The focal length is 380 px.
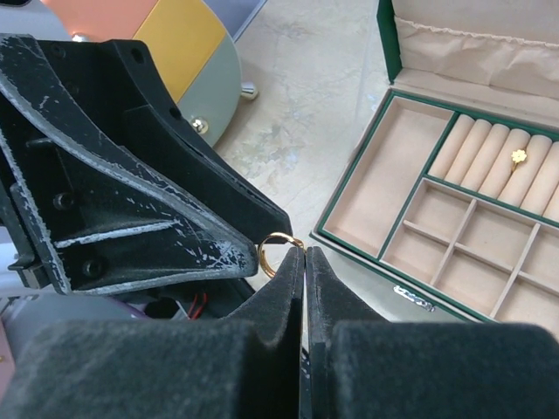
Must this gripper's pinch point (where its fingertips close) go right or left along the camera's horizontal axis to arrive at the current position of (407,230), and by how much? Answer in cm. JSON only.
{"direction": "right", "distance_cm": 10.3}

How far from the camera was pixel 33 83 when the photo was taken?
14.1 cm

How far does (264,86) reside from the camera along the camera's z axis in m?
0.539

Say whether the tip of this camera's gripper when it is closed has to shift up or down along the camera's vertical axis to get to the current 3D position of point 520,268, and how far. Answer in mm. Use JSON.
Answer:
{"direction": "down", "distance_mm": 26}

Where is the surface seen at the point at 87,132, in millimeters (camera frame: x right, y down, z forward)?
(-69, -28, 143)

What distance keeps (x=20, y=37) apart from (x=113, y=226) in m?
0.076

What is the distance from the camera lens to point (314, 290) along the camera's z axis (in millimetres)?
97

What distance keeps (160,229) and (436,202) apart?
9.87 inches

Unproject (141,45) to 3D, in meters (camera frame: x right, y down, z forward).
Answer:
(-0.066, -0.080, 0.190)

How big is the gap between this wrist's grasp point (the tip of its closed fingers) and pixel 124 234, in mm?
71

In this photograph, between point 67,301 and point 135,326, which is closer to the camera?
point 135,326

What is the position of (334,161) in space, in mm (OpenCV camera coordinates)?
(65, -55, 442)

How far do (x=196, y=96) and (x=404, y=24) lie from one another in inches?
10.38

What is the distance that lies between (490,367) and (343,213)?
0.340 m

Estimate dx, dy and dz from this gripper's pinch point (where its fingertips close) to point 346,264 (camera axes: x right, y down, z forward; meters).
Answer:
(0.061, 0.040, 0.249)

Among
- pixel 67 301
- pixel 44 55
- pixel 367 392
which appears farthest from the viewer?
pixel 67 301

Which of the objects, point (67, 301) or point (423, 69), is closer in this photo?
point (423, 69)

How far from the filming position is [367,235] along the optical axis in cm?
34.9

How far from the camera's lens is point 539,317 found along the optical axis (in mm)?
258

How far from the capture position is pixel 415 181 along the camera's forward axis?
341mm

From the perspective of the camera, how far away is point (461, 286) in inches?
11.54

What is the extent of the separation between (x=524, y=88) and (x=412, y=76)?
0.325ft

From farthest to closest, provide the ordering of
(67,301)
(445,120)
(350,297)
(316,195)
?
(67,301), (316,195), (445,120), (350,297)

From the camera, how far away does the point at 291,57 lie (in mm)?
528

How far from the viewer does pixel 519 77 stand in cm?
28.2

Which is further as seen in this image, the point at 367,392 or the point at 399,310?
the point at 399,310

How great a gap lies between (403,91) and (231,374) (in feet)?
1.196
